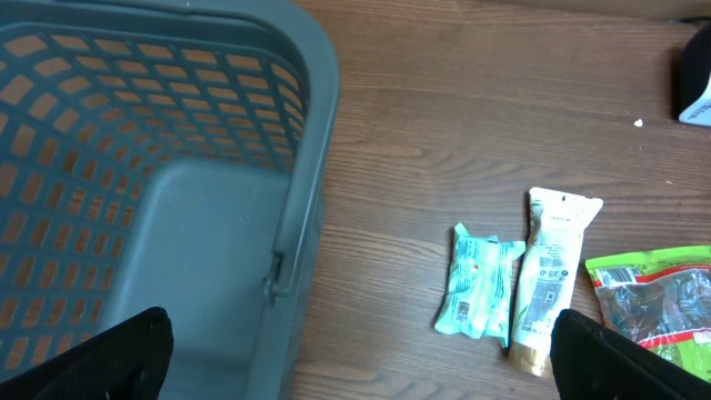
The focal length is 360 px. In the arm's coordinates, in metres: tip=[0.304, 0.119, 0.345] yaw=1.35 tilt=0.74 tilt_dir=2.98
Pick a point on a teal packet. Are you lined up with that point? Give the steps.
Teal packet: pixel (478, 300)
Spot straight below the gripper: (368, 311)
Error right in the image: about 0.123 m
Error up in the image: about 0.014 m
Image right, in the arm's axes = (cos(yaw), sin(yaw)) = (cos(1.35), sin(1.35)) = (0.219, 0.976)
Image up, in the arm's axes = (-sin(yaw), cos(yaw)) = (-0.976, 0.219)
Move = error right * image right + error up * image up = 0.123 * (0.219, 0.976) + 0.014 * (-0.976, 0.219) = (0.013, 0.123) m
Target = tip + move = (0.304, 0.119) + (0.013, 0.123) = (0.317, 0.242) m
Distance to move = sqrt(0.013^2 + 0.123^2) = 0.124 m
Lined up (within 0.02 m)? 0.124 >= 0.02, so no
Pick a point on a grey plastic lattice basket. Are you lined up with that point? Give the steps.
Grey plastic lattice basket: pixel (169, 96)
Spot straight below the gripper: (368, 311)
Error right in the image: about -0.177 m
Error up in the image: about 0.184 m
Image right, in the arm's axes = (cos(yaw), sin(yaw)) = (cos(1.35), sin(1.35)) = (0.219, 0.976)
Image up, in the arm's axes = (-sin(yaw), cos(yaw)) = (-0.976, 0.219)
Move = error right * image right + error up * image up = -0.177 * (0.219, 0.976) + 0.184 * (-0.976, 0.219) = (-0.218, -0.132) m
Target = tip + move = (0.304, 0.119) + (-0.218, -0.132) = (0.086, -0.013) m
Distance to move = sqrt((-0.218)^2 + (-0.132)^2) = 0.255 m
Lined up (within 0.02 m)? 0.255 >= 0.02, so no
